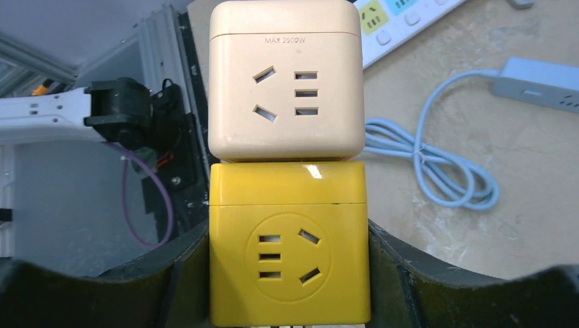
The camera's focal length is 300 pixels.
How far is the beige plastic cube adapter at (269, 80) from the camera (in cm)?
10.7
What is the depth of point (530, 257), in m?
0.312
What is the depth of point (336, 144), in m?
0.101
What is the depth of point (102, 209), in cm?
55.8
